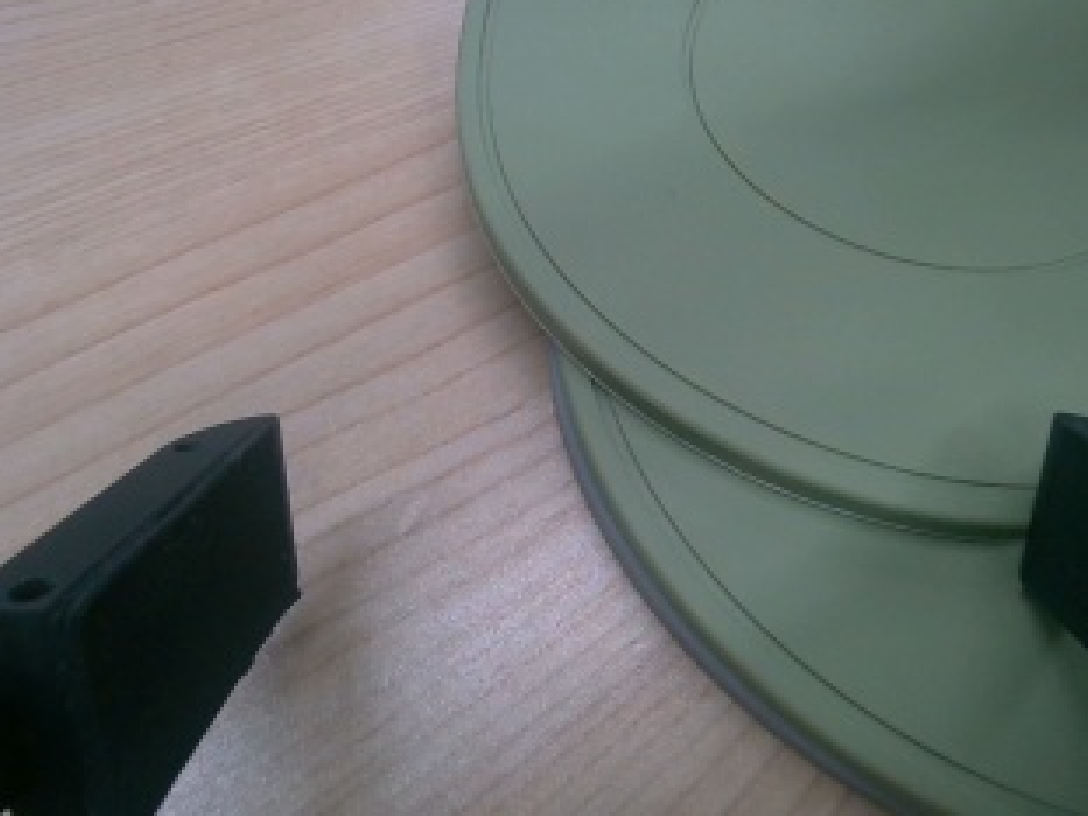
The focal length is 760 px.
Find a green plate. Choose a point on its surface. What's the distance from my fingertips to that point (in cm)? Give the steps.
Where the fingertips would meet: pixel (638, 446), depth: about 11.4 cm
Green plate: pixel (858, 625), depth: about 9.3 cm
Ahead = object depth - fingertip depth = 9.3 - 11.4 = -2.1 cm
Right of the fingertips: about 2.5 cm
Down from the fingertips: about 2.1 cm
Distance = sqrt(ahead^2 + right^2 + down^2) = sqrt((-2.1)^2 + 2.5^2 + 2.1^2) = 3.9 cm
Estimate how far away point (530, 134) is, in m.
0.121
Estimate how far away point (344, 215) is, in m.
0.137
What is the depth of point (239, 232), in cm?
13.5
